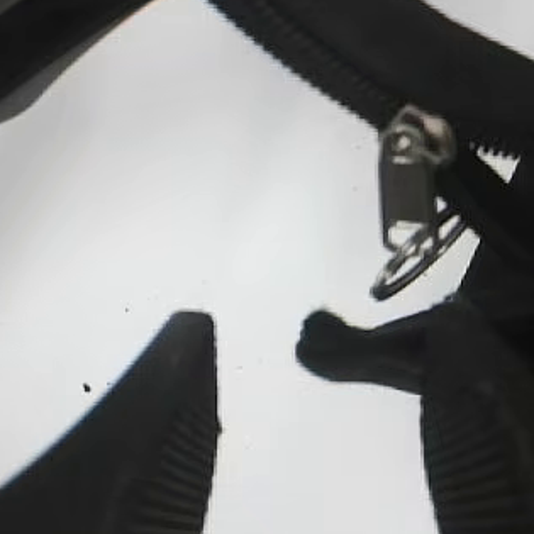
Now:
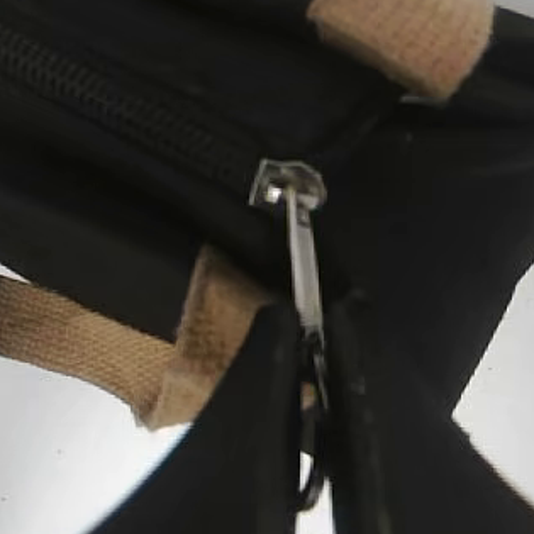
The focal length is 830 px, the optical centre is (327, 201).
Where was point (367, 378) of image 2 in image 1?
on the gripper
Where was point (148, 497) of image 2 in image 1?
on the gripper
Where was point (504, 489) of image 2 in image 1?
on the gripper
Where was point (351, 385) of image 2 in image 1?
on the gripper
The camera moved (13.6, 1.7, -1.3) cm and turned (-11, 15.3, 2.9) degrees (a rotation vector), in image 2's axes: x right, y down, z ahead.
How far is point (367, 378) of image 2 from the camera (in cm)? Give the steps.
In image 1: it moves with the camera, so can't triangulate
Estimated depth ≈ 9.4 cm
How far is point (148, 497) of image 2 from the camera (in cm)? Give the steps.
In image 1: it moves with the camera, so can't triangulate
Estimated depth ≈ 7.4 cm
